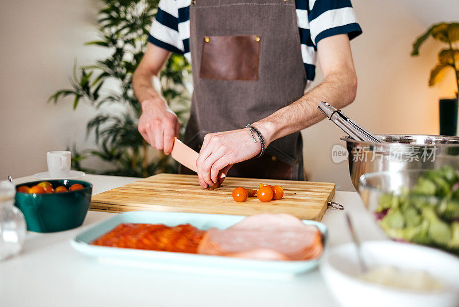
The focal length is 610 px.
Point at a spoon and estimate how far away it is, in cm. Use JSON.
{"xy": [357, 244], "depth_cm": 79.8}
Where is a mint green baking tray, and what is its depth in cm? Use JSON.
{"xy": [187, 257], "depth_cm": 85.9}
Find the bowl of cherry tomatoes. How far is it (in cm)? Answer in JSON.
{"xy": [53, 204], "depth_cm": 100.9}
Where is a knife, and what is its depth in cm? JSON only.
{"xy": [189, 157], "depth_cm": 139.9}
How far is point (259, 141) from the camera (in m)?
1.311
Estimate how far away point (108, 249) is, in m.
0.885
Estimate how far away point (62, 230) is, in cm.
104.9
